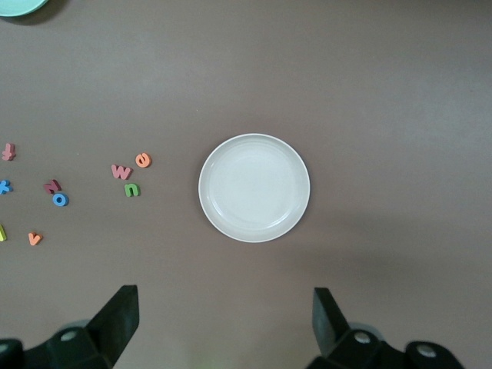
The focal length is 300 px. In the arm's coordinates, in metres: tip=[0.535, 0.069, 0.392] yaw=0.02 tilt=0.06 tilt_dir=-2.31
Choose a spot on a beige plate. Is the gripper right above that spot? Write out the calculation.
Beige plate: pixel (255, 188)
Where the gripper would land: (248, 184)
Offset right in the picture ≈ 0.013 m
Offset up in the picture ≈ -0.008 m
Picture right, in the arm's axes = (cos(yaw), sin(yaw)) = (cos(0.02), sin(0.02)) = (1.000, 0.020)
Picture up, in the arm's axes = (-sin(yaw), cos(yaw)) = (-0.020, 1.000)
Move = offset right × picture right + offset up × picture up = 0.013 × (1.000, 0.020) + (-0.008) × (-0.020, 1.000) = (0.013, -0.008) m
New position = tip + move = (0.535, 0.069) + (0.013, -0.008) = (0.548, 0.061) m
Distance to move = √(0.013² + (-0.008)²) = 0.015 m
Lined up (within 0.02 m)? 0.015 < 0.02, so yes
